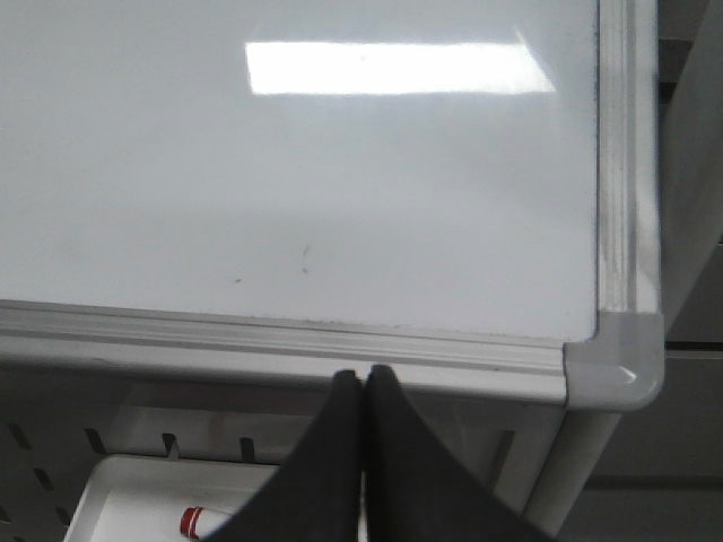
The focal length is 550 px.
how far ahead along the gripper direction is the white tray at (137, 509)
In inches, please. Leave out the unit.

5.2

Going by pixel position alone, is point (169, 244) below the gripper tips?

no

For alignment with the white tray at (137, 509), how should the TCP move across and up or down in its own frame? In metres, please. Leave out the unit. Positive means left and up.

[+0.119, -0.156]

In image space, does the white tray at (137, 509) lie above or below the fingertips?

below

